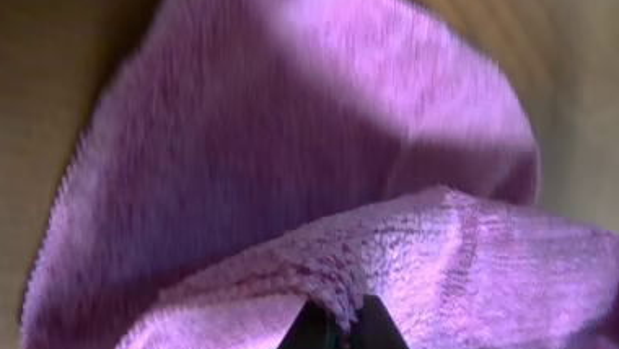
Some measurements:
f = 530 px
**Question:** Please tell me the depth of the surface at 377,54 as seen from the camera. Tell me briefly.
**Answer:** The surface at 377,54 sits 20.7 centimeters from the camera.

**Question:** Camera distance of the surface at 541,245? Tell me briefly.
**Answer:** The range from the camera to the surface at 541,245 is 23.0 centimeters.

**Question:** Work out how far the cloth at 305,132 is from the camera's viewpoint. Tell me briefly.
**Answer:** Looking through the camera, the cloth at 305,132 is about 19.1 centimeters away.

